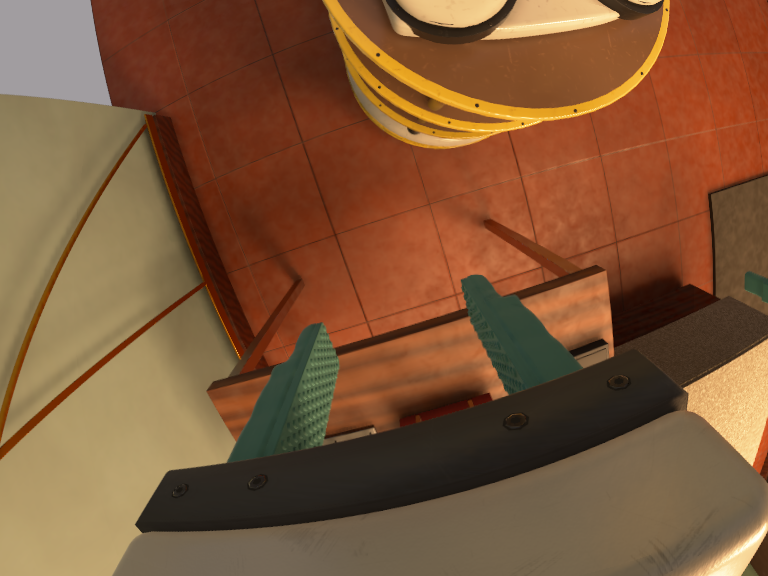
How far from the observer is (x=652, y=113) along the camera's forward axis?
1.26 metres

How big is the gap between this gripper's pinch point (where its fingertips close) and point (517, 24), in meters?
0.43

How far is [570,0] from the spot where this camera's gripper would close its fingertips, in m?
0.50

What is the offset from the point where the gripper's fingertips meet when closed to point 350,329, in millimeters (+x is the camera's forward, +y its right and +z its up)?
(1355, -138, -146)

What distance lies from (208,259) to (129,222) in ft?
1.22

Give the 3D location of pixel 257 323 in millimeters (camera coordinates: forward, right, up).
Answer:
(1533, -510, -143)

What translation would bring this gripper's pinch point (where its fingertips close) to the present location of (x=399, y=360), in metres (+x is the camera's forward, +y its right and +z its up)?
(0.506, 0.021, -0.112)

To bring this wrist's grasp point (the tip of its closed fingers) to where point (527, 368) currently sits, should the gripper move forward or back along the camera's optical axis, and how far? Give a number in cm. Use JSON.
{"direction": "back", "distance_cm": 8.9}

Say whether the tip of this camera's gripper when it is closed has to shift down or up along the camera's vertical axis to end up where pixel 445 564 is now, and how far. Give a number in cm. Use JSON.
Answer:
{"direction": "down", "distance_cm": 1.8}

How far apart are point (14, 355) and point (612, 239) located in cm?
191.4

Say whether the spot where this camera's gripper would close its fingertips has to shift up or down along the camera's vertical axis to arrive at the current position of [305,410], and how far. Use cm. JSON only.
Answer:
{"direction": "down", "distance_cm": 2.5}

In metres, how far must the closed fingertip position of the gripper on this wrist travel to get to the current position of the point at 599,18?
0.51

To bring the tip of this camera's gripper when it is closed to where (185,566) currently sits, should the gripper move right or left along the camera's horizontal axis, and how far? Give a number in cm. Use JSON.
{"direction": "left", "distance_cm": 4.0}

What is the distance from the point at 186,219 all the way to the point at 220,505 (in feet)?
4.62

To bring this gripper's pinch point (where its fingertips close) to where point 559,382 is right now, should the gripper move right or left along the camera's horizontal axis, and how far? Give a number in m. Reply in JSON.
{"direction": "right", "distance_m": 0.027}

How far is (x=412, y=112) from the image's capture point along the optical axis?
2.239ft

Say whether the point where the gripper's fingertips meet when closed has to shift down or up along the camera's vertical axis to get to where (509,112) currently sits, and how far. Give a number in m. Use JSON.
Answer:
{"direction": "up", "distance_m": 0.251}

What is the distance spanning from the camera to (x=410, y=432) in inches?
2.80

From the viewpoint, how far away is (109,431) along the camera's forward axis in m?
0.71

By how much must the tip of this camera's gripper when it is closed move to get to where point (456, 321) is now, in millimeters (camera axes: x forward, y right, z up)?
(483, 118, -41)
